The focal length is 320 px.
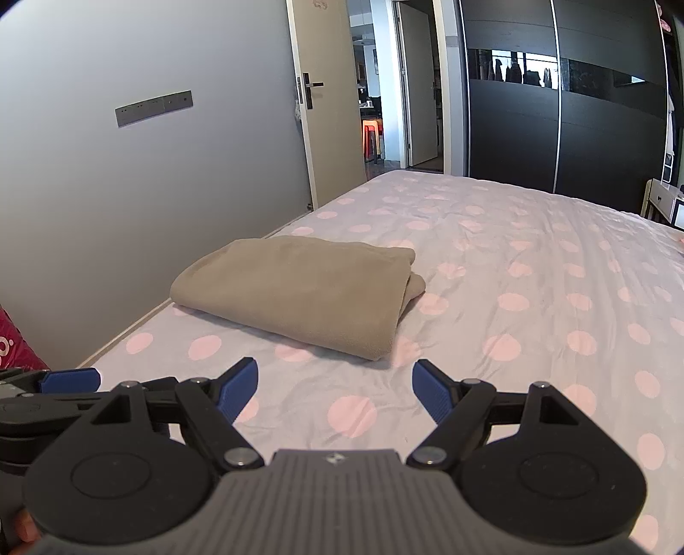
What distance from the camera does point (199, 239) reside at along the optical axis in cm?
162.8

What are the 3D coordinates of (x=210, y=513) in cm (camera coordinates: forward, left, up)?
(4.0, 2.1, -3.7)

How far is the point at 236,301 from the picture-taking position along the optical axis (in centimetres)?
60.5

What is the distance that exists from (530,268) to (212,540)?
860mm

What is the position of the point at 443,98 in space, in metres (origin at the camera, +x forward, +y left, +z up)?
(1.999, -0.794, 1.432)

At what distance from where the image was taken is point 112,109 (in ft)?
3.319

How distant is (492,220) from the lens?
981 millimetres

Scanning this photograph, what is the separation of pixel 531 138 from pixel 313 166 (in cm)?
164.0

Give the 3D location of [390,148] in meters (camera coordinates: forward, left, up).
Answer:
(3.676, -0.657, 1.745)

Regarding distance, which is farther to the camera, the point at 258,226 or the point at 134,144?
the point at 258,226

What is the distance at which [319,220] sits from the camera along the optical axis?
3.606 feet

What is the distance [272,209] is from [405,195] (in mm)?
1062

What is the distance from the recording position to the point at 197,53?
48.58 inches

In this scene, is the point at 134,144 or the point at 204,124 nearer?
the point at 134,144

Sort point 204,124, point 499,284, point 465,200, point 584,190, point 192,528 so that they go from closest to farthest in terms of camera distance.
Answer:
1. point 192,528
2. point 499,284
3. point 465,200
4. point 204,124
5. point 584,190

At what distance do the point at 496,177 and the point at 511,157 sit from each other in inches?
8.06

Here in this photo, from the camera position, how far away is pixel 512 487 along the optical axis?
4.4cm

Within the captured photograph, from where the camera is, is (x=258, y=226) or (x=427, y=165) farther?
(x=427, y=165)

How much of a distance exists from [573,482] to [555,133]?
8.345 ft

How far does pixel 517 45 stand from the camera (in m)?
1.502

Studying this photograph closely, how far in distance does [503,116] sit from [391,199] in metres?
1.541

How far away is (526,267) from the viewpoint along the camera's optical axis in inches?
28.37

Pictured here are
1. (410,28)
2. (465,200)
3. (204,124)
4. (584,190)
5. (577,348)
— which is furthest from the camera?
(410,28)
